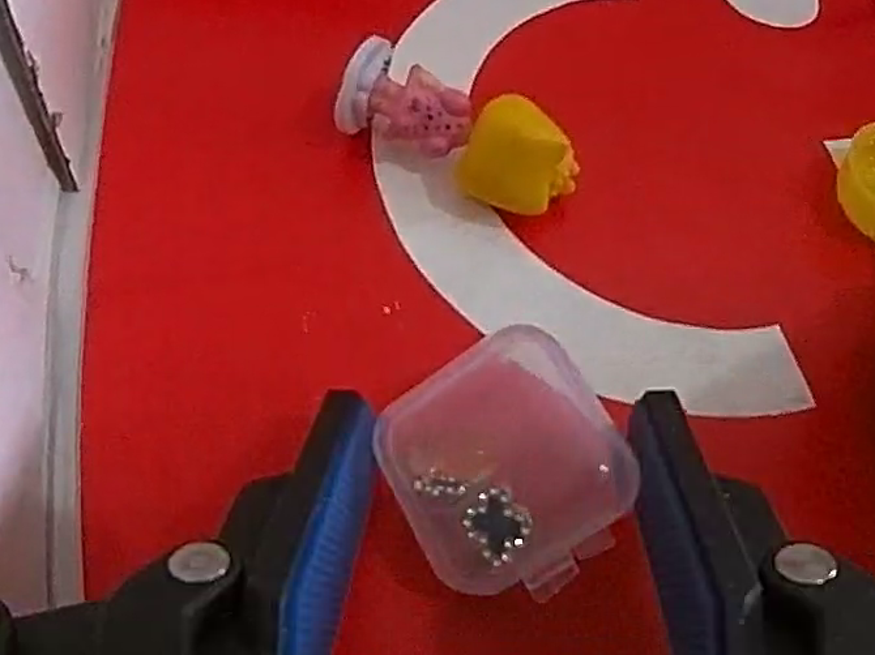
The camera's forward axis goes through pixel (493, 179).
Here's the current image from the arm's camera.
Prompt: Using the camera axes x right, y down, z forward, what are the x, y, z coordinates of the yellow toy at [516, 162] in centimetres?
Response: (0.3, -0.9, 15.3)

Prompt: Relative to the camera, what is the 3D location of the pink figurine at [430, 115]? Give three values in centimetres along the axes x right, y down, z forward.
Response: (-1.4, -1.9, 15.8)

